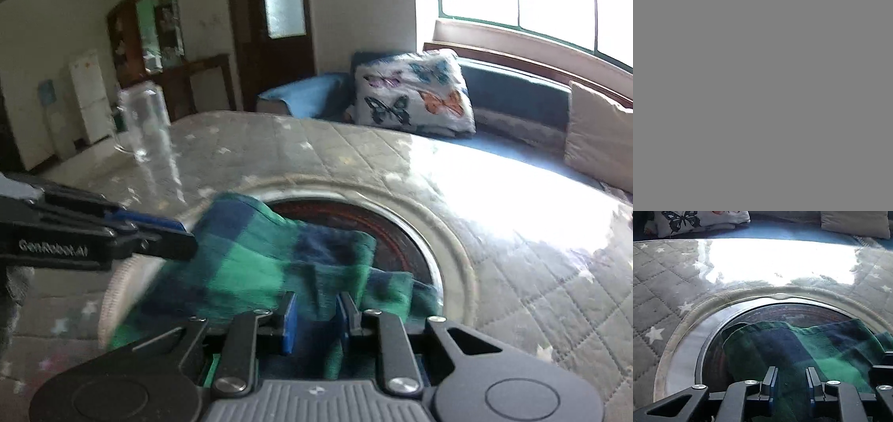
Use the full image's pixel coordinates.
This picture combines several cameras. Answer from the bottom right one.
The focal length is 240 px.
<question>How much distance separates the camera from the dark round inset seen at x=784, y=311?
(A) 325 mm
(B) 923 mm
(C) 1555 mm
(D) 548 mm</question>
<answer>A</answer>
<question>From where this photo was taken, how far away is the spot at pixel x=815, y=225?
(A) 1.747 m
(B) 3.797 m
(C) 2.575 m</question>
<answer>A</answer>
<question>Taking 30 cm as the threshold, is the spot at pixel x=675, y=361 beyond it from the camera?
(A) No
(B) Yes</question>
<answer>A</answer>
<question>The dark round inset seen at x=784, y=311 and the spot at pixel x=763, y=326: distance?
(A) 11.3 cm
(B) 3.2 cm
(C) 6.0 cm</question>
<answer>A</answer>
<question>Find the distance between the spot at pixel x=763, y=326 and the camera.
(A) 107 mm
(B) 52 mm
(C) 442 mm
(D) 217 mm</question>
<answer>D</answer>
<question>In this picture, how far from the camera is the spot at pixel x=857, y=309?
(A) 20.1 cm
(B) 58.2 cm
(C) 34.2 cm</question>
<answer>C</answer>
